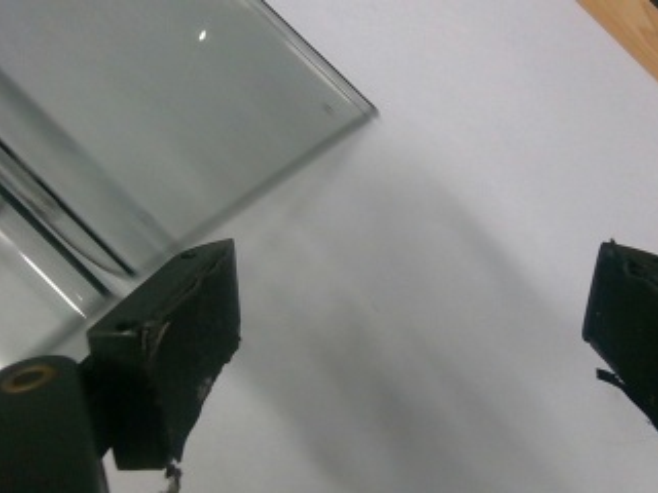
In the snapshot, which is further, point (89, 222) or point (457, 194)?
point (457, 194)

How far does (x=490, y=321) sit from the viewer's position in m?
0.18

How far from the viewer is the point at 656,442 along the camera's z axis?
180 mm

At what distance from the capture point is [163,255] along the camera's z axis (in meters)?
0.17

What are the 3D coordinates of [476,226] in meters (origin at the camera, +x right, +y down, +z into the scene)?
(0.065, -0.009, 0.193)

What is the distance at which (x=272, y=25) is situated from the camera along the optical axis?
7.95 inches

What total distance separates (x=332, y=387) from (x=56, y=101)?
150 millimetres

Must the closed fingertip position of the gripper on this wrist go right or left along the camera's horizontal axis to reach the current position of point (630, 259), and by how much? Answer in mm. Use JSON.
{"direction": "right", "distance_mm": 37}

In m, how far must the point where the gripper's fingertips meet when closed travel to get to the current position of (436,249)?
0.08

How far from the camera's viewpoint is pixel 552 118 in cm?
22.0

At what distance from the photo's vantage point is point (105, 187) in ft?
0.56

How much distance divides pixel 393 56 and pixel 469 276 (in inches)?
4.37

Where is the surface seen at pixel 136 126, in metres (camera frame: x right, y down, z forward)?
(-0.074, -0.047, 0.180)

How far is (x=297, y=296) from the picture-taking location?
0.17 meters

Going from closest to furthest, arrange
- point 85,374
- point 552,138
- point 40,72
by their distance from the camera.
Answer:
1. point 85,374
2. point 40,72
3. point 552,138

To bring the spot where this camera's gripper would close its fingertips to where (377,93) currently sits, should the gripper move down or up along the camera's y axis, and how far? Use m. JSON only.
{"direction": "up", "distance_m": 0.077}

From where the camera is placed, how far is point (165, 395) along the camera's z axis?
6.9 centimetres

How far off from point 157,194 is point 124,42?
68 mm

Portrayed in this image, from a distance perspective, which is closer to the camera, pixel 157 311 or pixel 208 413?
pixel 157 311

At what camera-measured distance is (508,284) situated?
18.9 cm

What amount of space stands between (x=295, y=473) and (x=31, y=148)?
15.0cm

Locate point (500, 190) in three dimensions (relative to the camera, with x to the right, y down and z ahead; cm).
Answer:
(8.0, -2.6, 20.1)

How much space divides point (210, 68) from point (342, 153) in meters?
0.07

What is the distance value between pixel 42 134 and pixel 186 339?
14.0 centimetres

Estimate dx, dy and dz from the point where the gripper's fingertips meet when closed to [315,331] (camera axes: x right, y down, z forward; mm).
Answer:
(-23, 26, 59)

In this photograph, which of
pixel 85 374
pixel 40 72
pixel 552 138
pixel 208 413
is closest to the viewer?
pixel 85 374
